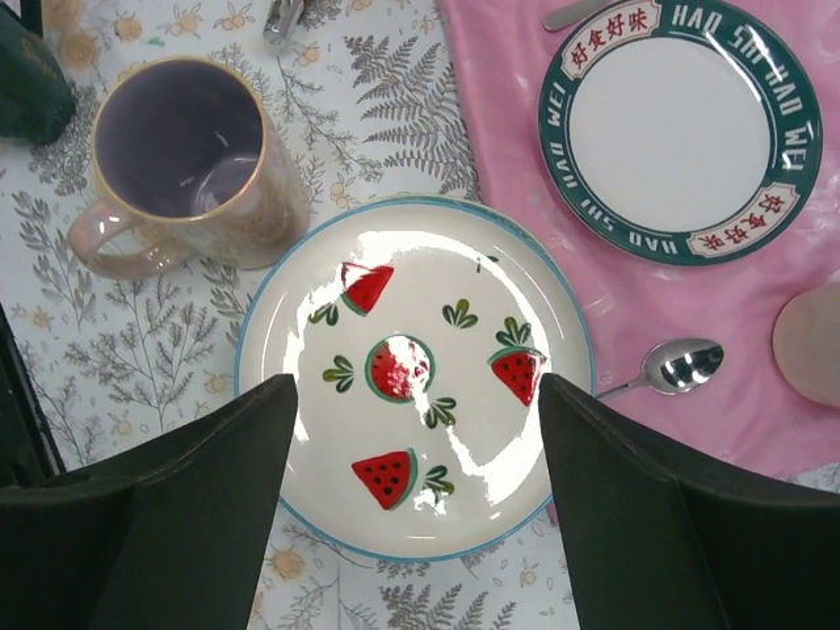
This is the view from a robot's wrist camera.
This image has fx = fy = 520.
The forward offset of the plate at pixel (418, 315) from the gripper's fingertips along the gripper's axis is 0.13 meters.
